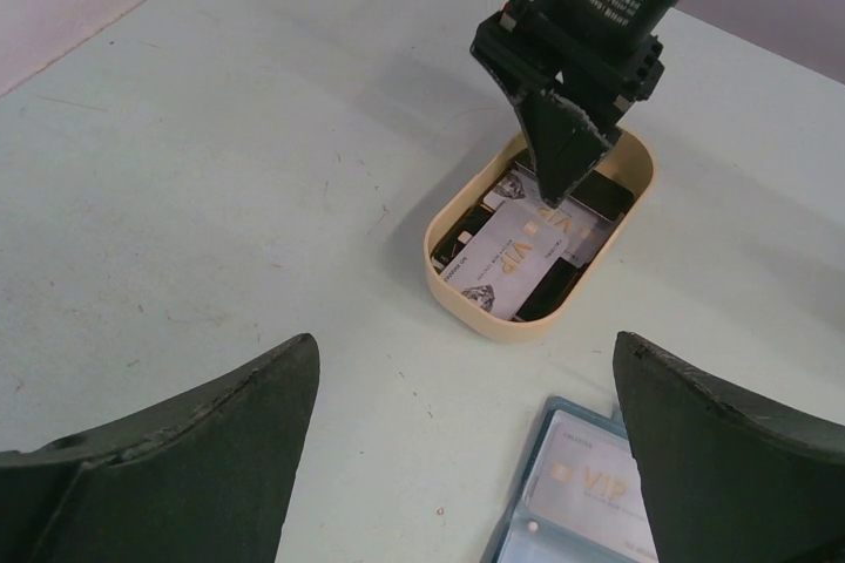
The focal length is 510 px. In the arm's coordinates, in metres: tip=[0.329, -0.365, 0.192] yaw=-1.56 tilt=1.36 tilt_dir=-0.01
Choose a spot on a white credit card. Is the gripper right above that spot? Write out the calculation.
White credit card: pixel (500, 264)
Going straight down, the gripper lands at: (445, 448)
Offset right in the picture ≈ 0.034 m
Offset up in the picture ≈ 0.116 m
Picture right, in the arm's axes = (cos(yaw), sin(yaw)) = (cos(-1.56), sin(-1.56)) = (0.011, -1.000)
Picture up, in the arm's axes = (-sin(yaw), cos(yaw)) = (1.000, 0.011)
Move = offset right * picture right + offset up * picture up = 0.034 * (0.011, -1.000) + 0.116 * (1.000, 0.011) = (0.116, -0.033) m
Target = tip + move = (0.329, -0.365) + (0.116, -0.033) = (0.445, -0.398) m
Length of the move = sqrt(0.116^2 + (-0.033)^2) = 0.121 m
Lined up (within 0.02 m)? 0.121 >= 0.02, so no
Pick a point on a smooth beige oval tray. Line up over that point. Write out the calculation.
Smooth beige oval tray: pixel (624, 167)
Going straight down, the gripper lands at: (445, 448)
Offset right in the picture ≈ 0.133 m
Offset up in the picture ≈ 0.203 m
Picture right, in the arm's axes = (cos(yaw), sin(yaw)) = (cos(-1.56), sin(-1.56)) = (0.011, -1.000)
Picture up, in the arm's axes = (-sin(yaw), cos(yaw)) = (1.000, 0.011)
Move = offset right * picture right + offset up * picture up = 0.133 * (0.011, -1.000) + 0.203 * (1.000, 0.011) = (0.204, -0.131) m
Target = tip + move = (0.329, -0.365) + (0.204, -0.131) = (0.533, -0.496) m
Length of the move = sqrt(0.204^2 + (-0.131)^2) = 0.242 m
Lined up before the move (within 0.02 m)? 0.242 >= 0.02, so no
